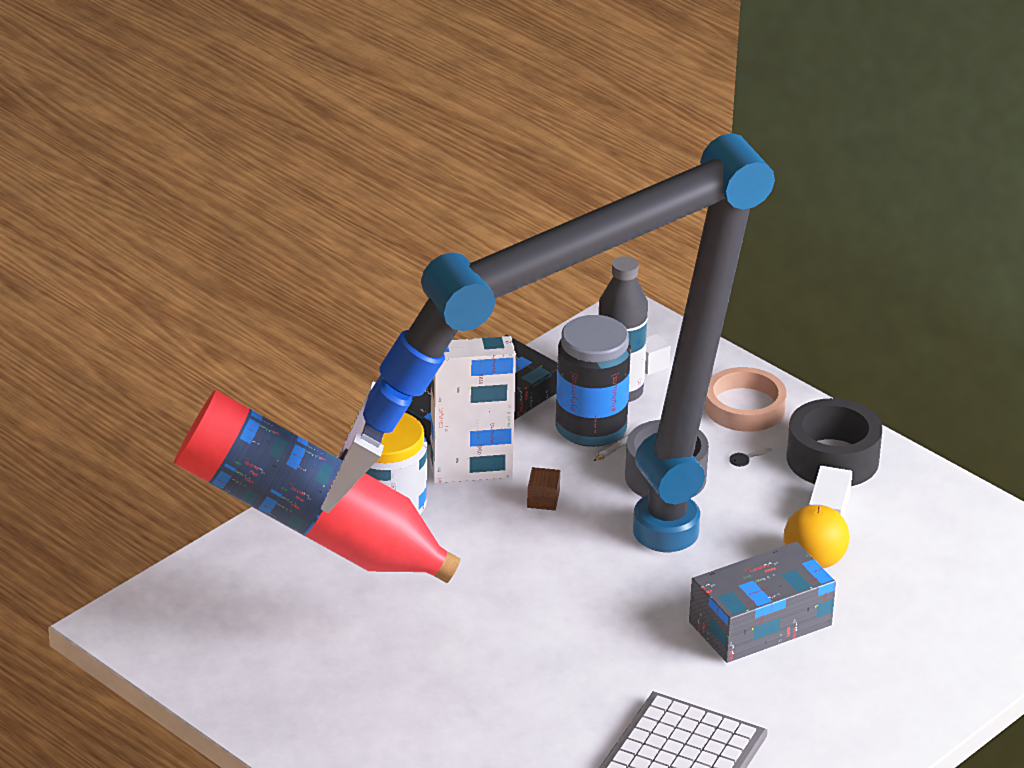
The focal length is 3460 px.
the box at (762, 601) to the key at (744, 458) dist ... 1 foot
the surface at (248, 538) to the block at (656, 354) dist ... 2 feet
the surface at (367, 534) to the surface at (449, 447) dist ... 1 foot
the surface at (91, 253) to the surface at (666, 482) dist ... 7 feet
the surface at (101, 40) to the surface at (864, 453) dist ... 9 feet
